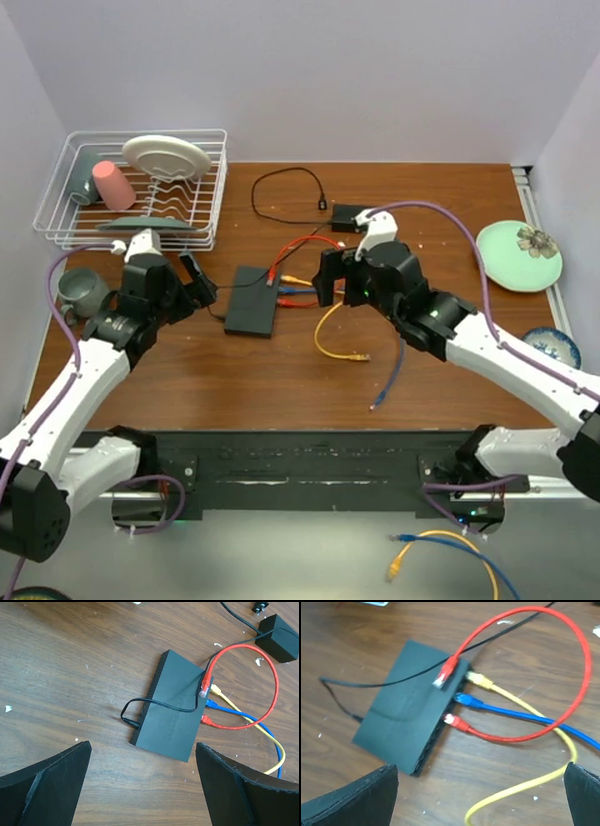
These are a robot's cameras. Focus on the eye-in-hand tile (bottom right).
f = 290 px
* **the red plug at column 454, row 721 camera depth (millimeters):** 363
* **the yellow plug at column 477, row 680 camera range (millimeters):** 368
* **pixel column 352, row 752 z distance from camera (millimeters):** 420
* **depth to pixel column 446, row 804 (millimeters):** 350
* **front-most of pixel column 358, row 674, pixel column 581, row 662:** pixel column 581, row 662
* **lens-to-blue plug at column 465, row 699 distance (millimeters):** 364
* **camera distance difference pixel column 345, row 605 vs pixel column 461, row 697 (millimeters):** 143
